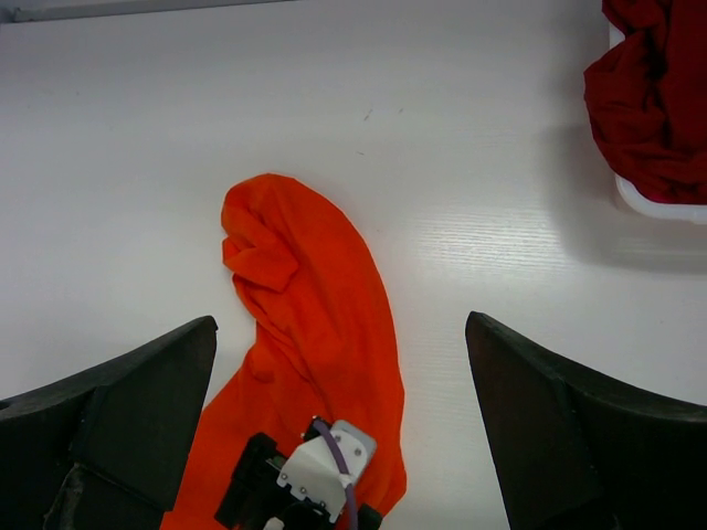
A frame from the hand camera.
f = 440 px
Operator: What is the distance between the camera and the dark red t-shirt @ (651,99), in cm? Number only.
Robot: 40.2
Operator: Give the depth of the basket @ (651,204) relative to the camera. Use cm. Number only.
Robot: 39.5
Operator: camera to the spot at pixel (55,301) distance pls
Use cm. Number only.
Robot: 60.7
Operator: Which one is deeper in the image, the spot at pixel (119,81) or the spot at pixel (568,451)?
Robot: spot at pixel (119,81)
